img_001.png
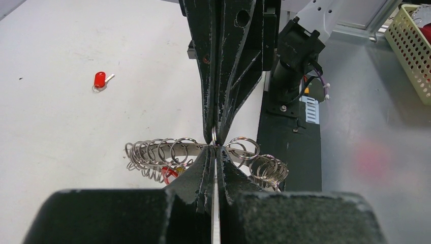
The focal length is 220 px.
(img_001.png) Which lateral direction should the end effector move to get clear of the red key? right
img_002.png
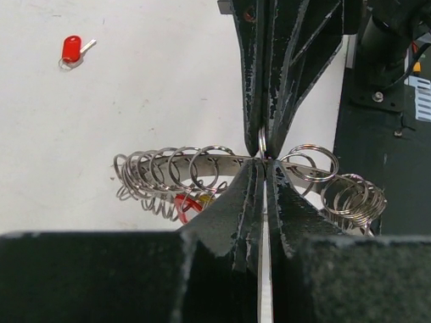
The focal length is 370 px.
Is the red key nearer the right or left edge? left
